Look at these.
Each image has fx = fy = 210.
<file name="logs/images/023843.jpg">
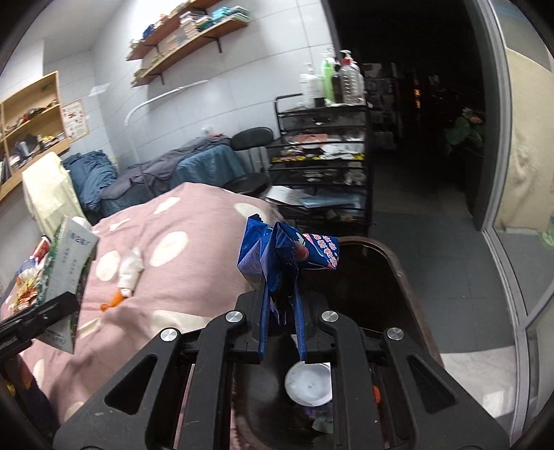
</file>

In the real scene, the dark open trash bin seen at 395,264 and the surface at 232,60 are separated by 1496 mm, point to point.
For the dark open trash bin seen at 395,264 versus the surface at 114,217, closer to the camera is the dark open trash bin seen at 395,264.
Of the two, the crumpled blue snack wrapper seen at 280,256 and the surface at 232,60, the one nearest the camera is the crumpled blue snack wrapper seen at 280,256.
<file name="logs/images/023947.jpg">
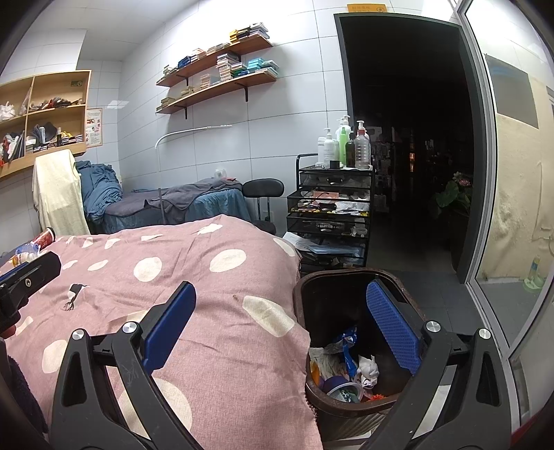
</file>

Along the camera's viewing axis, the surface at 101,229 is 1525 mm out.
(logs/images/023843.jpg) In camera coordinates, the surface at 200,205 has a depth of 393 mm.
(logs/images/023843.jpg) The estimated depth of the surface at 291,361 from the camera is 377 mm.
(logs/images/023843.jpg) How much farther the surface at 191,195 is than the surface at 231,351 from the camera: 375 mm.
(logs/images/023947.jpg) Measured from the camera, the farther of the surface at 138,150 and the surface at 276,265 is the surface at 138,150.
